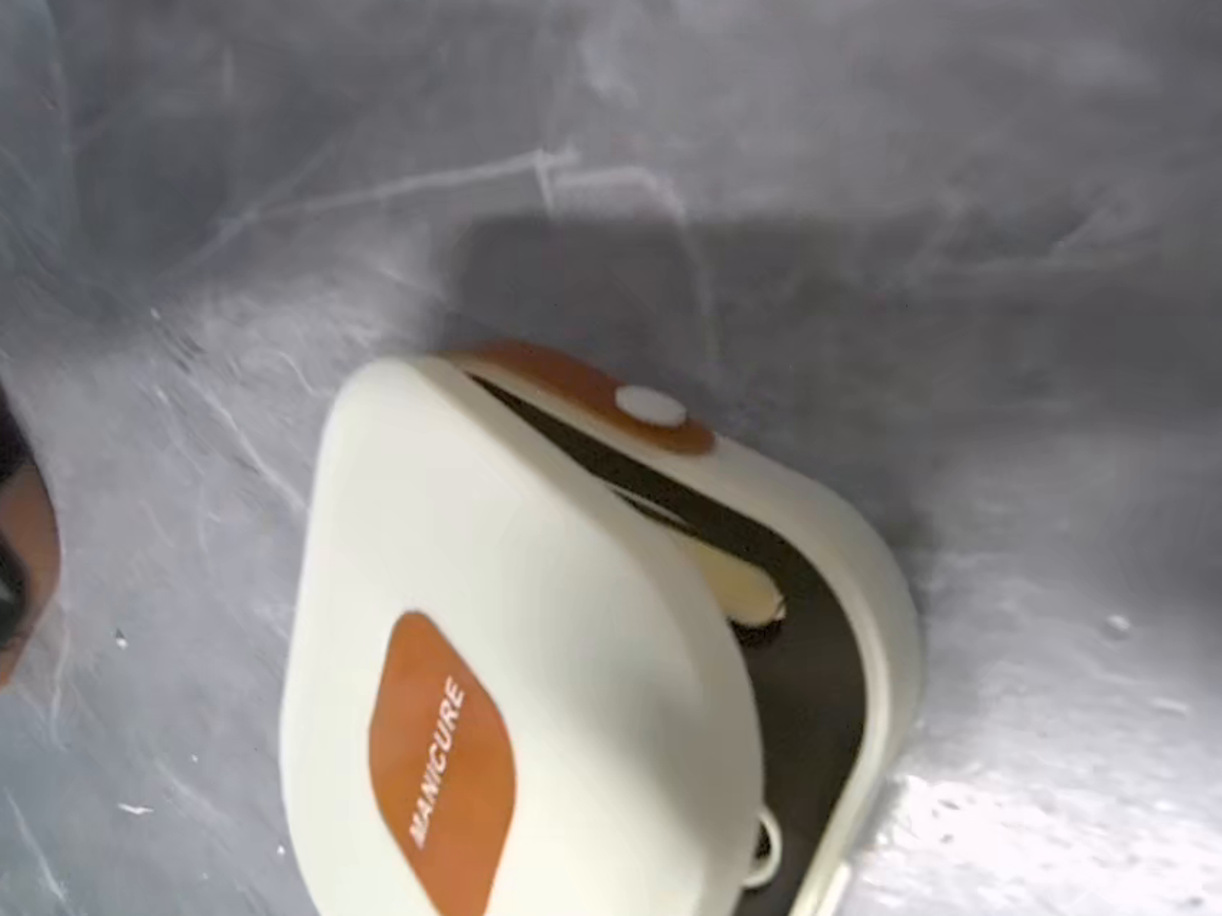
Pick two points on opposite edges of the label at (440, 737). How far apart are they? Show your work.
Real span ≈ 3.9 cm
Edge pixels: (440, 633), (440, 915)
Span in pixels = 915 - 633 = 282 px
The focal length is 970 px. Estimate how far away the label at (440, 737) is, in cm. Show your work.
Distance = focal length · real span / span in pixels = 970 · 3.9 / 282 = 13.4 cm
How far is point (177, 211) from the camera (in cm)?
22.7
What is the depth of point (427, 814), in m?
0.144
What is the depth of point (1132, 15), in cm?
11.8
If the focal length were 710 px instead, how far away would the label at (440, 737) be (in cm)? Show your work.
Distance = focal length · real span / span in pixels = 710 · 3.9 / 282 = 9.8 cm
